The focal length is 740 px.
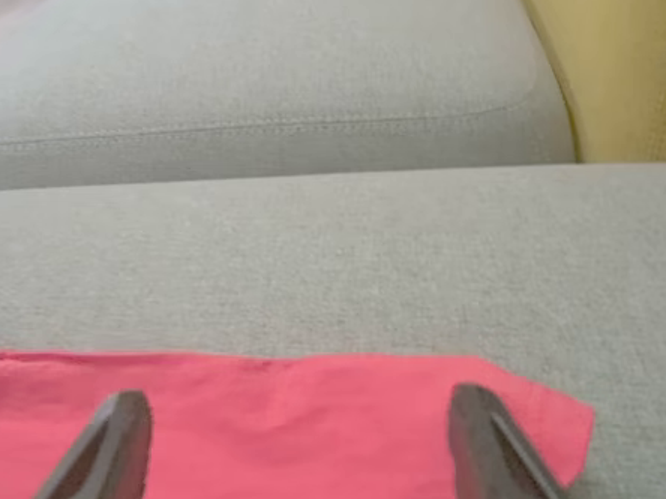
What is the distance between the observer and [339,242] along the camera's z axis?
34.1 cm

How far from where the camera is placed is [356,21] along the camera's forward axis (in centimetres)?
66.9

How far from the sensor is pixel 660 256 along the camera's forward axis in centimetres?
31.8

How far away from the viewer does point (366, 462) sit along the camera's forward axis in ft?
0.718

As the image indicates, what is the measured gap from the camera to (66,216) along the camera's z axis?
0.395 meters

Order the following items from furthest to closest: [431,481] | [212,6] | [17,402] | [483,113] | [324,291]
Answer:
[212,6] → [483,113] → [324,291] → [17,402] → [431,481]

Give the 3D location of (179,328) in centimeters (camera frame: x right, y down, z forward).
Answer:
(-6.1, 3.2, 29.0)

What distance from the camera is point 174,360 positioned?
25.9cm

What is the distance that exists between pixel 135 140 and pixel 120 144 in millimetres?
13

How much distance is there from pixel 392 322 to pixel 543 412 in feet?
0.280

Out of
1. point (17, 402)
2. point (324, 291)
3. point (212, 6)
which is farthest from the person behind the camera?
point (212, 6)

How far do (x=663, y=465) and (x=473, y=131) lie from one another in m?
0.388

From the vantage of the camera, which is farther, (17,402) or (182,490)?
(17,402)

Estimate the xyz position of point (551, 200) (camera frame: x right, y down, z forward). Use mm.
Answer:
(106, -23, 374)

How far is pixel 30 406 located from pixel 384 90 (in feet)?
1.335

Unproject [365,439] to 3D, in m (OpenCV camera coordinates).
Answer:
(0.010, 0.059, 0.224)

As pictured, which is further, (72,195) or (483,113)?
(483,113)

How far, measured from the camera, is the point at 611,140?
57.2cm

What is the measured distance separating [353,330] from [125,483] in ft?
0.642

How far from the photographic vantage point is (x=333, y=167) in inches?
22.85

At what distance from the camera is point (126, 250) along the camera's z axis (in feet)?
1.149

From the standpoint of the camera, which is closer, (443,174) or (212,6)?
(443,174)

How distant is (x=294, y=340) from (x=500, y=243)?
11.0cm
